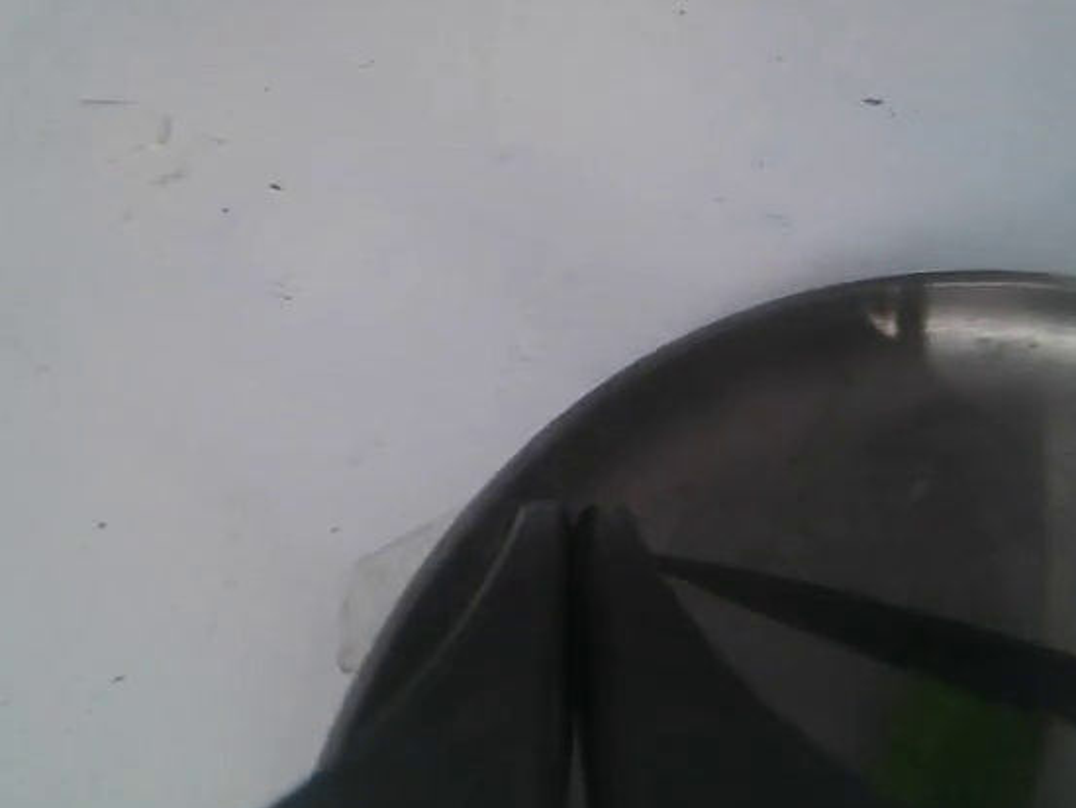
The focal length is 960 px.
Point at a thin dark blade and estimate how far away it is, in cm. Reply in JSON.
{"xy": [877, 632], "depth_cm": 19.4}
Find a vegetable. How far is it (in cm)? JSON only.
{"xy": [955, 754], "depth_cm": 18.2}
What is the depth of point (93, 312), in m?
0.253
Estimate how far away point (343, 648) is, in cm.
20.1
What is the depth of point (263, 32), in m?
0.308
